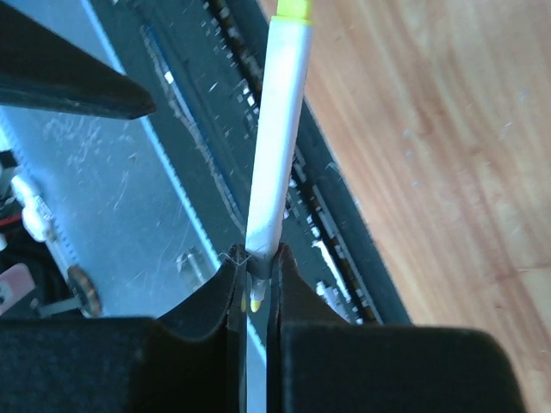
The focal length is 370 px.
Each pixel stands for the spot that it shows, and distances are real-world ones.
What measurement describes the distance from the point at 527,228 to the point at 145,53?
0.29 meters

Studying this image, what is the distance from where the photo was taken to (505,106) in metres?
0.16

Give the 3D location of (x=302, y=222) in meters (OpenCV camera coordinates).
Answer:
(0.019, 0.011, 0.261)

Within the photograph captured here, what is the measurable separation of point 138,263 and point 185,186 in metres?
0.17

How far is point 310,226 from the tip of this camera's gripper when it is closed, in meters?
0.11

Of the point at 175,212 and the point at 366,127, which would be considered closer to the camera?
the point at 366,127

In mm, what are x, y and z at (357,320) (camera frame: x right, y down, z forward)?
(58, 80, 259)

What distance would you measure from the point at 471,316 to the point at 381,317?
0.07 meters

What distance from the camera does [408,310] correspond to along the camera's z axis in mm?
230

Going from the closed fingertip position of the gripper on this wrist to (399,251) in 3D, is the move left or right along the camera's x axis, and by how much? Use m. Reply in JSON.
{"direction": "right", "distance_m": 0.078}

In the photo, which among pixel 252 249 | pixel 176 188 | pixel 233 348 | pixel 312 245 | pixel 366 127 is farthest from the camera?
pixel 176 188

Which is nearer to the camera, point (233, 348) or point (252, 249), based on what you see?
point (233, 348)

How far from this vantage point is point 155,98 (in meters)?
0.31

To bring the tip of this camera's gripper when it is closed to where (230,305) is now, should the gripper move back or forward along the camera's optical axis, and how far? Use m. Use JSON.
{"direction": "back", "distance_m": 0.064}

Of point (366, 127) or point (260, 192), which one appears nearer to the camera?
point (260, 192)

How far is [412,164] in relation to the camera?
19.6 cm

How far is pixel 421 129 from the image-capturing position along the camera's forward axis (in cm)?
18.7

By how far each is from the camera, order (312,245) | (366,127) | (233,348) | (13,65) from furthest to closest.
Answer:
1. (312,245)
2. (366,127)
3. (13,65)
4. (233,348)

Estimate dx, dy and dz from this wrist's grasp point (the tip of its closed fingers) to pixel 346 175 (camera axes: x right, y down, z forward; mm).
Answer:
(47, -38, 74)

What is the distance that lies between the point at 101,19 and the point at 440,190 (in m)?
0.31

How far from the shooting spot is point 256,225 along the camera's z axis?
128 mm

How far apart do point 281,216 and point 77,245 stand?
530 mm

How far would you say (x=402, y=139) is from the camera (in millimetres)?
195

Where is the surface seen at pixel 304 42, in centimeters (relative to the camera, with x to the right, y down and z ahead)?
(0.8, -4.5, 10.2)

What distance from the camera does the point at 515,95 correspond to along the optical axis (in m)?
0.16

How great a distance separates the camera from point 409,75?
181mm

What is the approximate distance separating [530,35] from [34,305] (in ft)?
2.23
